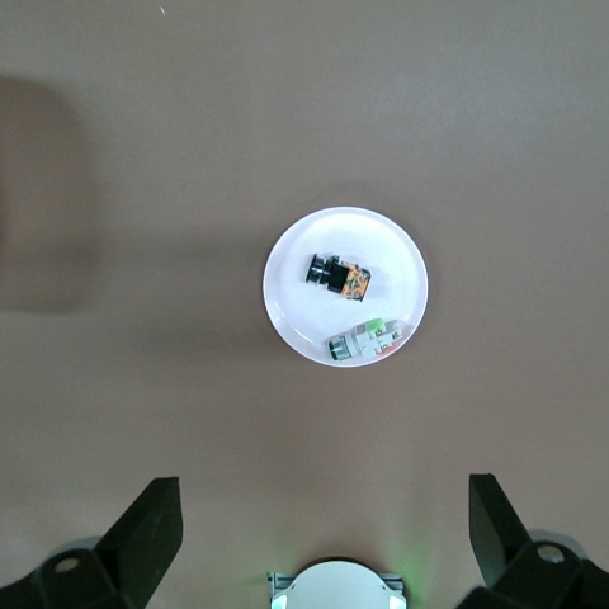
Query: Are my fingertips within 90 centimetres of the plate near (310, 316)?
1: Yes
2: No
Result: 1
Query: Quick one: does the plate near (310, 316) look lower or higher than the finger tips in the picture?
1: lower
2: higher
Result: 2
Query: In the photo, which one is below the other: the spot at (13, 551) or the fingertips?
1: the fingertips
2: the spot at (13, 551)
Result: 2
